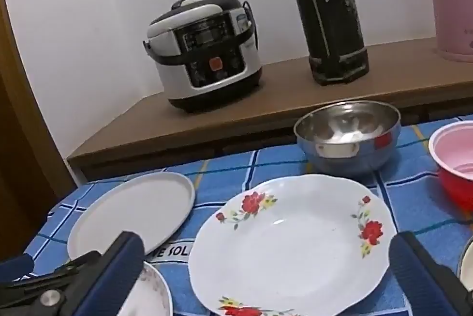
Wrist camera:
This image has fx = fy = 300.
Which way, up or down in the image, would the pink electric kettle have to slide to end up at the low wooden sideboard seen at x=135, y=138?
down
From the rice cooker seen at x=202, y=46 to the pink electric kettle seen at x=465, y=24: what is the 3D move in camera-relative left/right, up/down and forward/back?
0.49 m right, 0.05 m up and 0.07 m back
quick one: in the image, would the steel bowl seen at x=361, y=149 go down or up to get to the pink electric kettle?
up
Which side is the low wooden sideboard seen at x=135, y=138 on compared to the steel bowl seen at x=361, y=149 in the image, right or left?
left
Relative to where the steel bowl seen at x=361, y=149 is, is the rice cooker farther from the lens or closer to it?
farther
Is a finger opening of 0.2 m too small for the steel bowl seen at x=361, y=149? Write 1 for yes and 0 for no.
0
If the robot picked up the low wooden sideboard seen at x=135, y=138 and carried it to the steel bowl seen at x=361, y=149, would that object end up farther from the camera or closer to it than where it started?
closer
